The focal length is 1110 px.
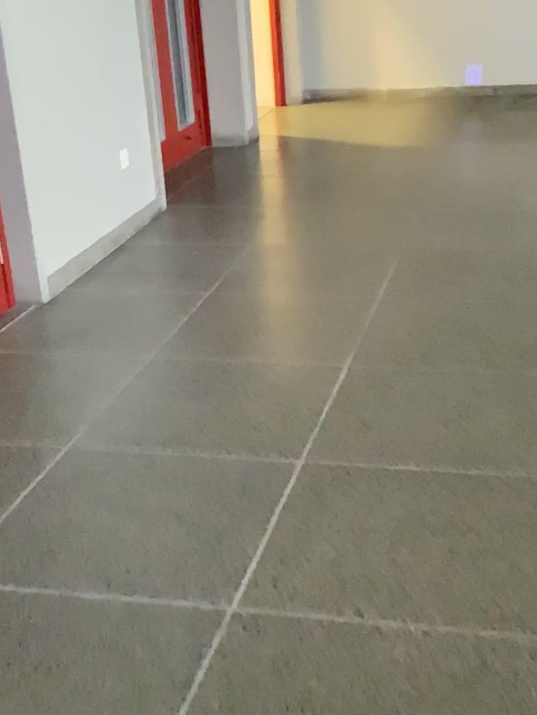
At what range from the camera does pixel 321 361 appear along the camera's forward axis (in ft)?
12.0

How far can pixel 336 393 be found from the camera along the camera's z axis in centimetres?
343

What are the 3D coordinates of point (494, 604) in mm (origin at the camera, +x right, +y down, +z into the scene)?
(485, 527, 2390)

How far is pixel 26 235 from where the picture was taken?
14.1 feet

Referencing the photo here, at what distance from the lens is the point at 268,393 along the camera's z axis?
3.46 metres

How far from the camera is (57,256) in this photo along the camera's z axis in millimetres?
4595

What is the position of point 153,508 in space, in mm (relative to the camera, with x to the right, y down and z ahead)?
(-292, 383, 2851)

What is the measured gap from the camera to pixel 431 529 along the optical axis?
2.67 meters

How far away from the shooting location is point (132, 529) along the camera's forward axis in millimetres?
2765

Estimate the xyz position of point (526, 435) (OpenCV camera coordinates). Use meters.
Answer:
(0.72, 0.22, 3.10)

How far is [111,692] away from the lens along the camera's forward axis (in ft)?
7.23

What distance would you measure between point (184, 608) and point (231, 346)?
152cm

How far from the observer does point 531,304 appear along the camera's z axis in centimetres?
405
